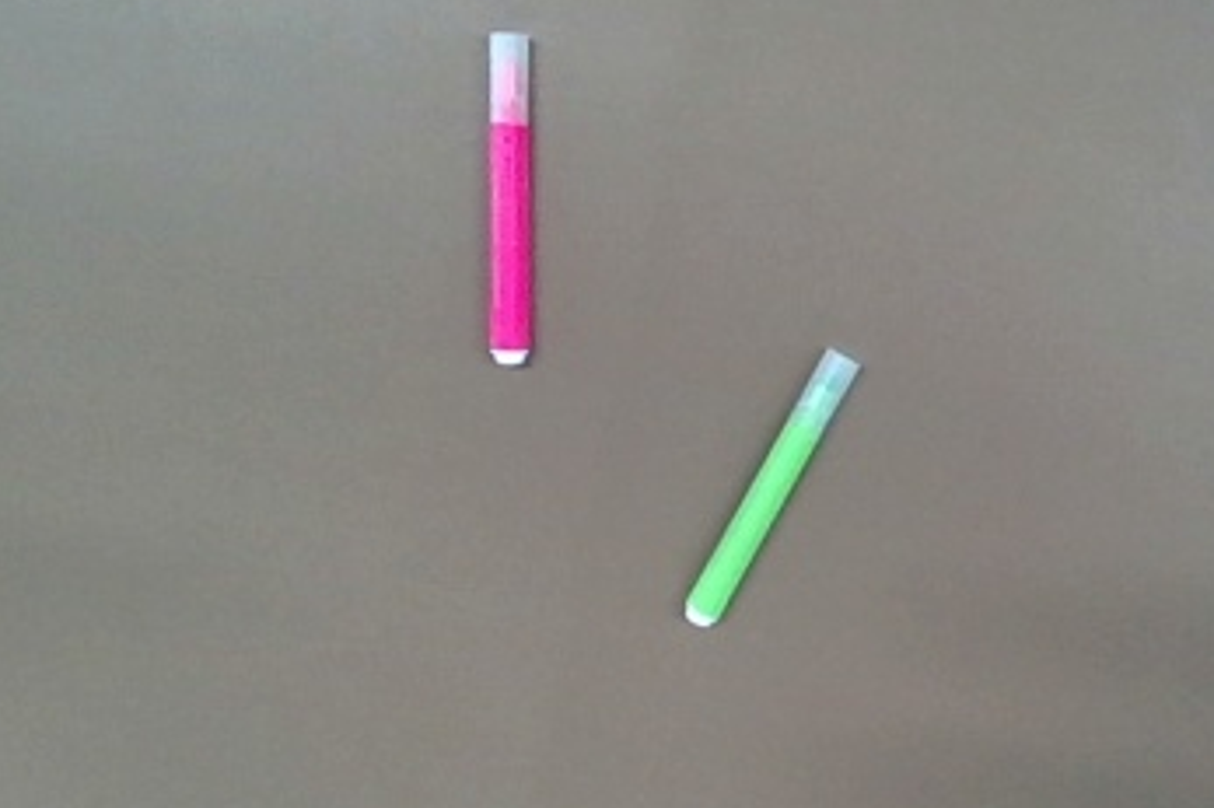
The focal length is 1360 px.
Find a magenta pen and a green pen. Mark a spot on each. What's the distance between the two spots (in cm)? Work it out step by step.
Magenta pen: pixel (512, 204), depth ≈ 55.7 cm
Green pen: pixel (771, 491), depth ≈ 58.0 cm
Gap in the image plane ≈ 15.9 cm
Depth gap = 58.0 − 55.7 = 2.3 cm
Straight-line distance = √(gap in the image plane² + depth gap²) = √(15.9² + 2.3²) = 16.1 cm
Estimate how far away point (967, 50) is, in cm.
55.0
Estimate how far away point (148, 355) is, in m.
0.574
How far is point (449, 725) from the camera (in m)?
0.609
